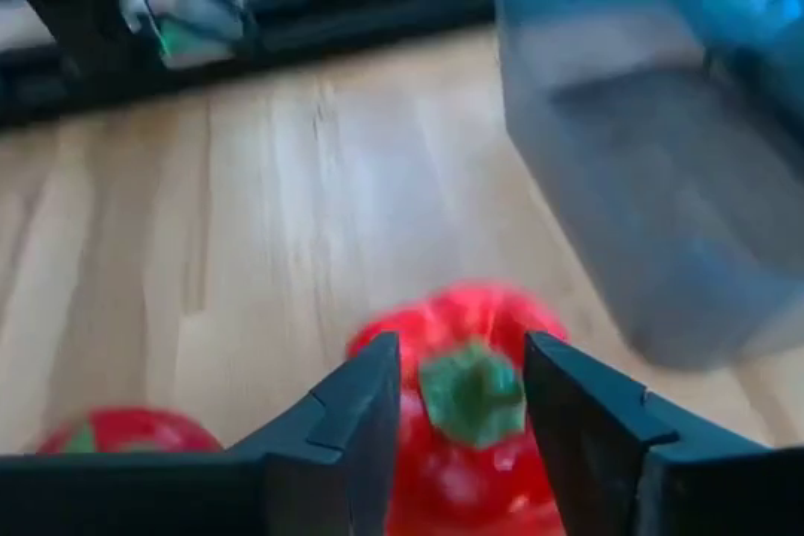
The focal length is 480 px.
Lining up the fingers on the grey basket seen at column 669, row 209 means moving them 0.106 m right and 0.002 m up.
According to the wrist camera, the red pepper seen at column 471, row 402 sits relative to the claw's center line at 0.027 m down.
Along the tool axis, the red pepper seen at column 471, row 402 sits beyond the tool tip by 0.019 m.
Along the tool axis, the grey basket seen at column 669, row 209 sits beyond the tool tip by 0.131 m.
